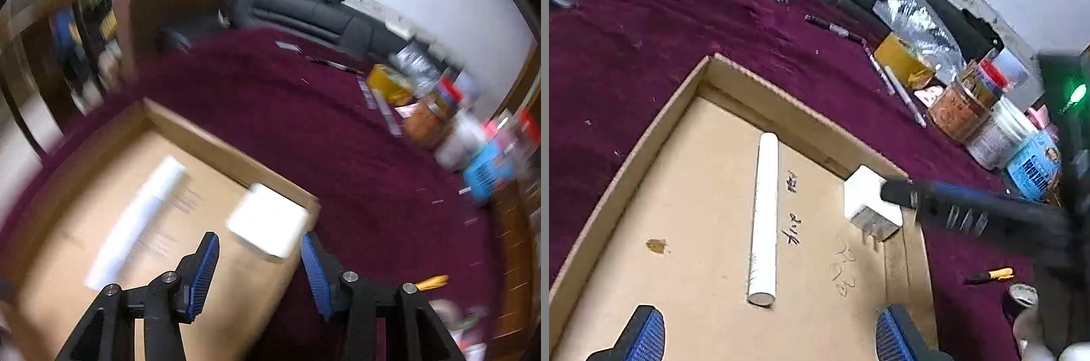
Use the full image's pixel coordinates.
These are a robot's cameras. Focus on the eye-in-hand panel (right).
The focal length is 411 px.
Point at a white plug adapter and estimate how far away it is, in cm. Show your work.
Position in the image: (867, 192)
Opposite edges: (846, 180), (897, 231)
Size in pixels = √((897 − 846)² + (231 − 180)²) = 72 px
Physical size ≈ 5.9 cm
Depth = focal length × physical size / size in pixels = 411 × 5.9 / 72 = 33.7 cm
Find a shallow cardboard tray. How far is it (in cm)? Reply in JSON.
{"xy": [632, 171], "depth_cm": 20.4}
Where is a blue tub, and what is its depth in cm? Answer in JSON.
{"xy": [1034, 165], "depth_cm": 56.3}
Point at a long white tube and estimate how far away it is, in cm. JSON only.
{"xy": [764, 217], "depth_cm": 26.1}
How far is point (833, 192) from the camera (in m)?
0.330
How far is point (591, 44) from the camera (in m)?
0.283
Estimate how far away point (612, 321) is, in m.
0.176
